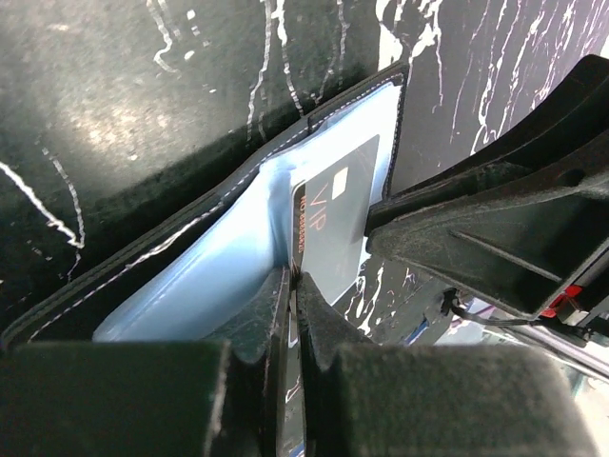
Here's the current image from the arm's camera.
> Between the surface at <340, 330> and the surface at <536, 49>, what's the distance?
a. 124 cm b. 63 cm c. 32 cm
c
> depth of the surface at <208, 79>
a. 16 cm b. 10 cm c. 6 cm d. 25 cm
b
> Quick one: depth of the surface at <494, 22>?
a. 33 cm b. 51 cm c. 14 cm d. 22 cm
d
